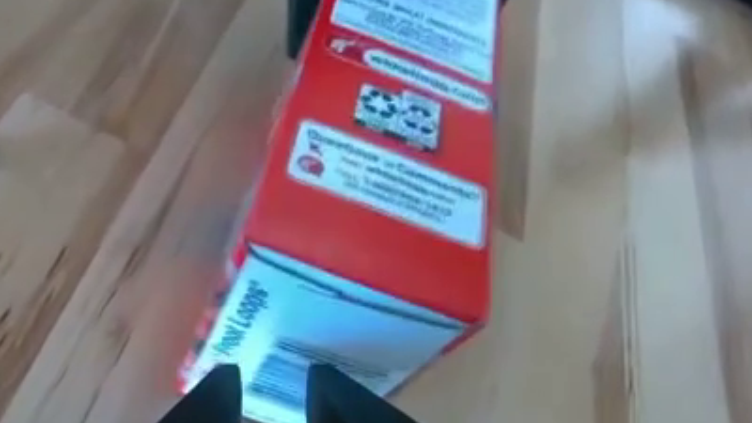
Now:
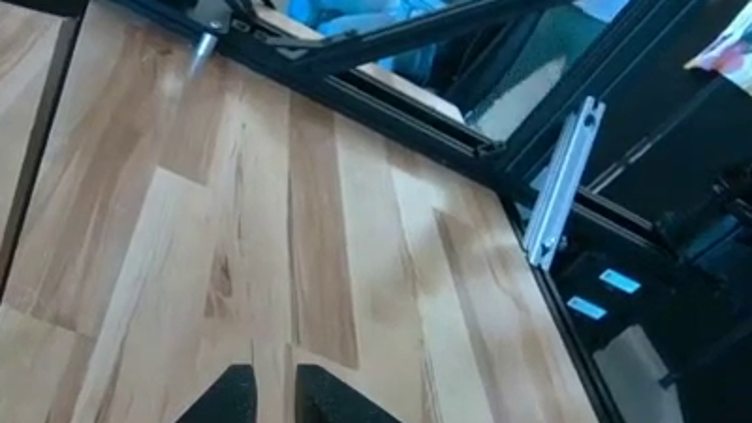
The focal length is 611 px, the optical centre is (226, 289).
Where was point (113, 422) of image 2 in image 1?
[154, 263]
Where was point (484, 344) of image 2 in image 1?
[719, 225]
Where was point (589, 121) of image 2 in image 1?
out of view
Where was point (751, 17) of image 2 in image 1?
out of view
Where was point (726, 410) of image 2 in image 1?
out of view
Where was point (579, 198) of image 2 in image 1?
out of view
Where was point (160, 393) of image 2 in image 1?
[227, 235]
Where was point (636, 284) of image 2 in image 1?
out of view
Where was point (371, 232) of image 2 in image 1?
[574, 59]
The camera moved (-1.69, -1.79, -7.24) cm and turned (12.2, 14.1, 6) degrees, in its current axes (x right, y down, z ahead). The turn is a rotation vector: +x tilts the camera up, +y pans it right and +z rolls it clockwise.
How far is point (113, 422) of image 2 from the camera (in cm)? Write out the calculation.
In image 1: (154, 263)
Lens distortion: small
With the camera's turn undone = (154, 263) rotated by (-12.2, -14.1, -6) degrees = (-5, 414)
Disparity in x = -5 - 113 = -118 px
Pixels from centre = -5 - 226 = -231 px
Depth = (focal length * move right - pixels from centre * move ahead) / disparity = (611 * (-1.69) - (-231) * (-7.24)) / (-118) = (-1032.59 - 1672.44) / (-118) = -2705.03 / (-118) = 22.9 cm
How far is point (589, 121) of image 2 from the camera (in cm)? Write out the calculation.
In image 1: out of view, so can't triangulate
Depth by eye: about 51.5 cm
